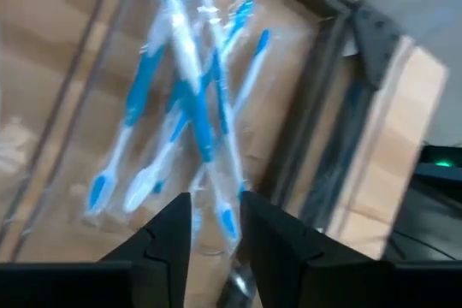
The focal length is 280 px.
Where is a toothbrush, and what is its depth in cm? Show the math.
Position in the image: (105, 180)
Edges: (92, 214), (166, 18)
Size in pixels = √((166 - 92)² + (214 - 18)²) = 210 px
Physical size ≈ 14.2 cm
Distance from the camera = focal length × physical size / size in pixels = 280 × 14.2 / 210 = 18.9 cm
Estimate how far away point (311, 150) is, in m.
0.253
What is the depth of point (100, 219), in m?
0.202
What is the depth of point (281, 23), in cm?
23.4
